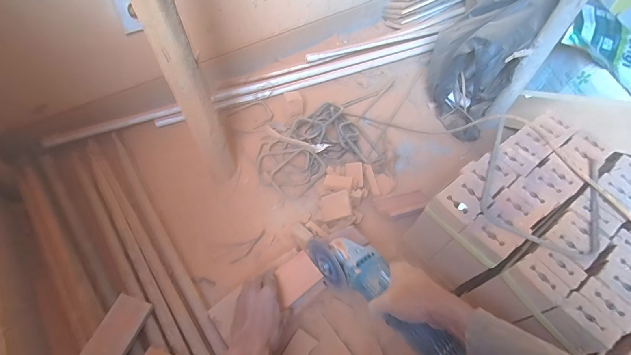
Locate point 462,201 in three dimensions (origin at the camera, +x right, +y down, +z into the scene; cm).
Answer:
(22.8, 3.7, 49.1)

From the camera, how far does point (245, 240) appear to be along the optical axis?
68.8cm

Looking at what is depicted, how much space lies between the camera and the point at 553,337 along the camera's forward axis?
17.15 inches

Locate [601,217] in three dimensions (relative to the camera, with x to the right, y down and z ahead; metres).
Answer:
(0.435, 0.061, 0.482)

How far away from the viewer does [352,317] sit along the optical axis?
597 mm

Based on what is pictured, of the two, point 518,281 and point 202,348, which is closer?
point 518,281

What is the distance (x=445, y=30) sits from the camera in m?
0.962

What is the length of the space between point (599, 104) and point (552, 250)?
0.440 meters

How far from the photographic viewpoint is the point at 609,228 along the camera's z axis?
18.66 inches

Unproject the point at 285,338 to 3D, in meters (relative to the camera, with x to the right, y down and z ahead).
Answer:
(-0.053, 0.284, 0.560)

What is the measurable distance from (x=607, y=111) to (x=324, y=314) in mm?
729

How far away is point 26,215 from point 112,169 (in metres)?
0.179

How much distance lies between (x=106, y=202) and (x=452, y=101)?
88.4 cm

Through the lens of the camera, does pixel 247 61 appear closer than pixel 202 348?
No

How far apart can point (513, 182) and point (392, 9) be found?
88.6cm

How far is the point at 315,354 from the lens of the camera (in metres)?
0.560

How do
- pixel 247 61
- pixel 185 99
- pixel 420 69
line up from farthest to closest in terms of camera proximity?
pixel 420 69 → pixel 247 61 → pixel 185 99

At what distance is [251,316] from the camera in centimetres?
44.9

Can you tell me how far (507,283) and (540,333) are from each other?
3.02 inches

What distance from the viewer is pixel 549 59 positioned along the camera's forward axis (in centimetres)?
81.5

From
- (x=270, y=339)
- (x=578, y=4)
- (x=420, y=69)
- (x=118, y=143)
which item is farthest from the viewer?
(x=420, y=69)

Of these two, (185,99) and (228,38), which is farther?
(228,38)

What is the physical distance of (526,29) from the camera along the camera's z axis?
2.354 feet
